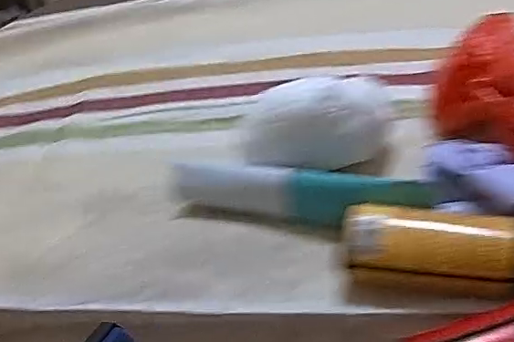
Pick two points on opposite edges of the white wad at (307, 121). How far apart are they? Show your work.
Actual size ≈ 5.3 cm
Endpoints: (241, 118), (391, 126)
Size in pixels = √((391 - 241)² + (126 - 118)²) = 150 px
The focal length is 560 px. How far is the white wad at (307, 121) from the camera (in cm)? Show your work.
Depth = focal length · actual size / size in pixels = 560 · 5.3 / 150 = 19.8 cm
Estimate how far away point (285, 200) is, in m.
0.185
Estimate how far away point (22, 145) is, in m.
0.254
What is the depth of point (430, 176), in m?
0.186
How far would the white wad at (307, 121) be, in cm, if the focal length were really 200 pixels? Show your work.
Depth = focal length · actual size / size in pixels = 200 · 5.3 / 150 = 7.1 cm
